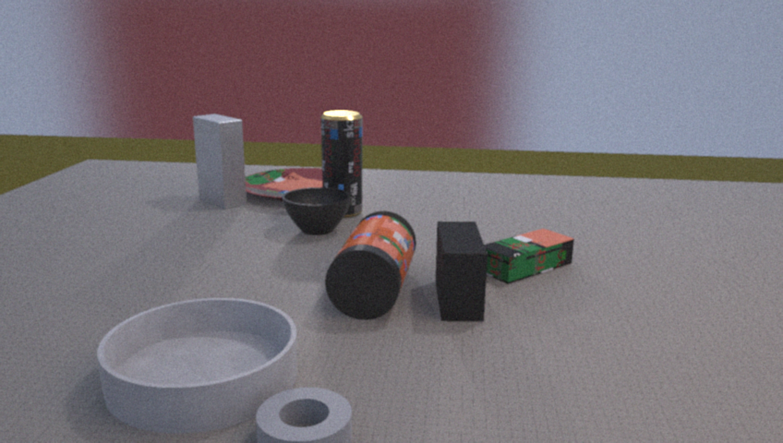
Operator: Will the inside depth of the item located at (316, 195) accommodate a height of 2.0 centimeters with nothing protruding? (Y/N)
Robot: Y
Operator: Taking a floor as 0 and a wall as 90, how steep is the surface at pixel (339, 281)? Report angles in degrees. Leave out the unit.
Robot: 90
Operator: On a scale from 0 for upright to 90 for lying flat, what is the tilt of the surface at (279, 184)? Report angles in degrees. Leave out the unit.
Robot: 89
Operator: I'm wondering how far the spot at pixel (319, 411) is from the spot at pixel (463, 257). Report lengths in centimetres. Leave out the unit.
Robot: 19.9
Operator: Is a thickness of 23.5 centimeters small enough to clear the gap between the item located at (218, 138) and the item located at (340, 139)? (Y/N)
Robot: N
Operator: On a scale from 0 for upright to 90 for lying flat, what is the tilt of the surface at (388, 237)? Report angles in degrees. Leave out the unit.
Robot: 62
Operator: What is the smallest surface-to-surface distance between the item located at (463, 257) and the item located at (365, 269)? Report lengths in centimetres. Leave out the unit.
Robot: 2.2
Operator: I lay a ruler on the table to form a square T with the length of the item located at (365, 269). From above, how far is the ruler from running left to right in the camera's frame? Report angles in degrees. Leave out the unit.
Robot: 9
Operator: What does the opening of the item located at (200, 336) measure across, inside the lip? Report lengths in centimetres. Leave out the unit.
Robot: 13.2
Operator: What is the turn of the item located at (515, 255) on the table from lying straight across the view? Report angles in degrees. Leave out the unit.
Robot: 37
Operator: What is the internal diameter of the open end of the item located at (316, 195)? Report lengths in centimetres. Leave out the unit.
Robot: 7.8
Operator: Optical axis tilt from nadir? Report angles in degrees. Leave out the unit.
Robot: 72
